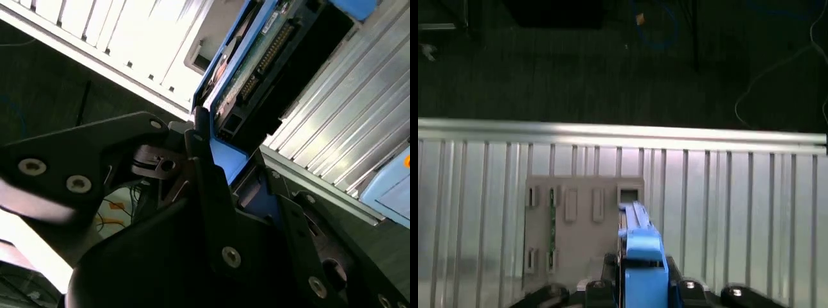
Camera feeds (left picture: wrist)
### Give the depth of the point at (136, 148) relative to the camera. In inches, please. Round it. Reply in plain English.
The z-distance from the camera to the point at (136, 148) is 4 inches.

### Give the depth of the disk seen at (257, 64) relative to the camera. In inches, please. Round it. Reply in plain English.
The z-distance from the camera to the disk seen at (257, 64) is 5 inches.

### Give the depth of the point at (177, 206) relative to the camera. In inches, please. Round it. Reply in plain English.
The z-distance from the camera to the point at (177, 206) is 3 inches.

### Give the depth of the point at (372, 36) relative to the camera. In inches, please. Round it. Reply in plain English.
The z-distance from the camera to the point at (372, 36) is 15 inches.

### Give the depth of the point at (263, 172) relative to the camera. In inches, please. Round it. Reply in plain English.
The z-distance from the camera to the point at (263, 172) is 5 inches.

